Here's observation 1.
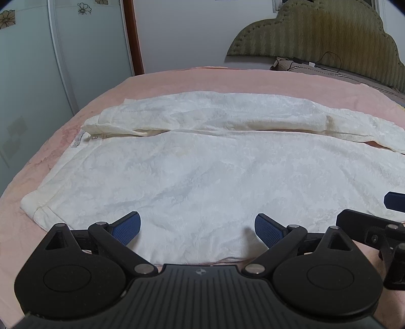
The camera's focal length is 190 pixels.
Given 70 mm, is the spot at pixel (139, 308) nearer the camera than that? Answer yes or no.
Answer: yes
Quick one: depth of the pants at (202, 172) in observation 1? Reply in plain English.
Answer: The pants at (202, 172) in observation 1 sits 225 mm from the camera.
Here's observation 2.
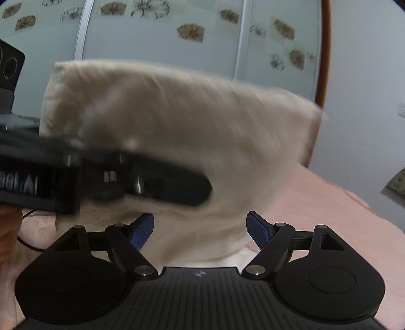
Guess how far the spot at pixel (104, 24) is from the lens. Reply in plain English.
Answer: Judging by eye, the spot at pixel (104, 24) is 575 mm from the camera.
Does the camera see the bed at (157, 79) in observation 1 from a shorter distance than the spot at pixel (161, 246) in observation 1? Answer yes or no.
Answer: no
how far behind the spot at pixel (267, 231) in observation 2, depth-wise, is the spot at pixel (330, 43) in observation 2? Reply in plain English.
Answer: Behind the spot at pixel (267, 231) in observation 2, at a greater camera distance, sits the spot at pixel (330, 43) in observation 2, by 941 mm.
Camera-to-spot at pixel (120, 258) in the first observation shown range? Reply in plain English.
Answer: The distance from the camera to the spot at pixel (120, 258) in the first observation shown is 67 mm.
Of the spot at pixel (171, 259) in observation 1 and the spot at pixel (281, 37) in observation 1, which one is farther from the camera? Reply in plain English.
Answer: Of the spot at pixel (281, 37) in observation 1 and the spot at pixel (171, 259) in observation 1, the more remote from the camera is the spot at pixel (281, 37) in observation 1.
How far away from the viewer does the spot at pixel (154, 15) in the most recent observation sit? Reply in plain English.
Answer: The photo places the spot at pixel (154, 15) in the most recent observation at a depth of 649 mm.
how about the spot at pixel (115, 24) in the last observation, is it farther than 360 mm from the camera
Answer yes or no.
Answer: yes
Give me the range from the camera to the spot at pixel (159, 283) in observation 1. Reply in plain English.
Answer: The estimated depth of the spot at pixel (159, 283) in observation 1 from the camera is 53 mm.
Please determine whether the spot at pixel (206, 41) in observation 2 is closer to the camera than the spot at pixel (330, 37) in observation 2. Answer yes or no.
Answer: yes
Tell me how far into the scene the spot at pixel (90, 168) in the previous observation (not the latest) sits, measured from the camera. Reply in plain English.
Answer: The spot at pixel (90, 168) in the previous observation (not the latest) appears at a camera distance of 242 mm.
